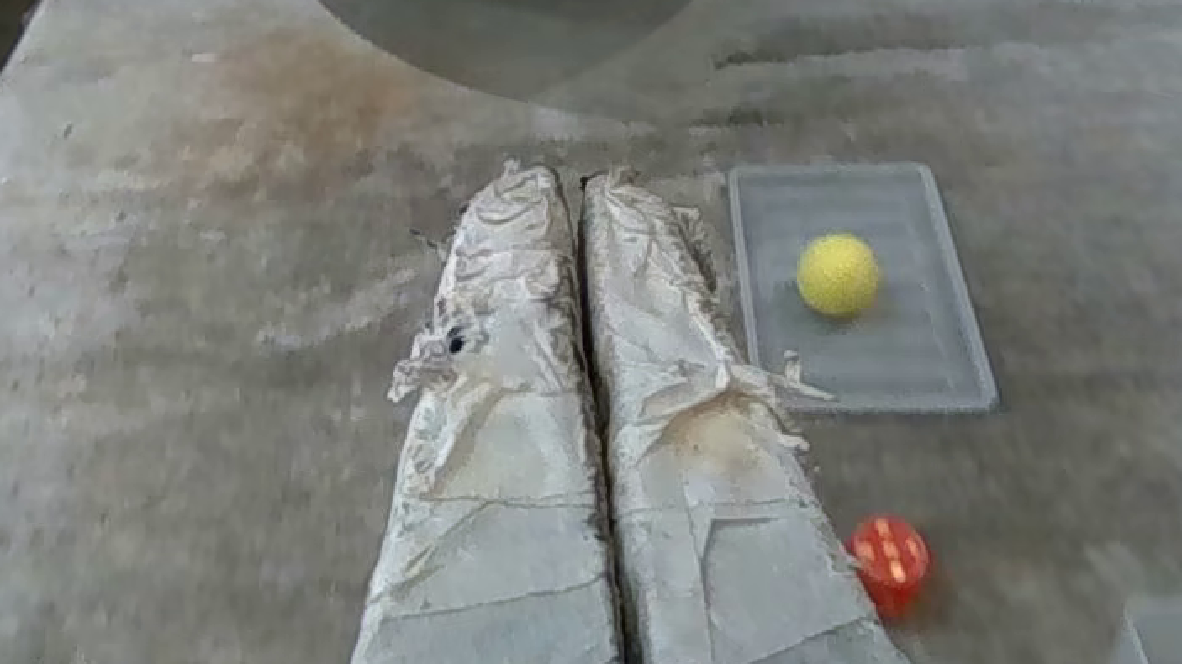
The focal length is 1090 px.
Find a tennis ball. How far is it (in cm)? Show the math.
Pixel: (838, 276)
Edges: (831, 318), (846, 232)
Span in the image = sqrt((846 - 831)^2 + (318 - 232)^2) = 87 px
Actual span ≈ 7.1 cm
Depth = focal length * actual span / span in the image = 1090 * 7.1 / 87 = 89.0 cm
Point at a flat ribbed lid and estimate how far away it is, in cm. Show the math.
Pixel: (920, 370)
Edges: (740, 305), (962, 276)
Span in the image = sqrt((962 - 740)^2 + (305 - 276)^2) = 224 px
Actual span ≈ 19.0 cm
Depth = focal length * actual span / span in the image = 1090 * 19.0 / 224 = 92.5 cm
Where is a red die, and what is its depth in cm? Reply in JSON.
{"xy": [888, 557], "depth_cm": 70.6}
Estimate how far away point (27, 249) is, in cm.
104.6
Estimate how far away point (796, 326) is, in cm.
89.8
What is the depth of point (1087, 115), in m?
1.038
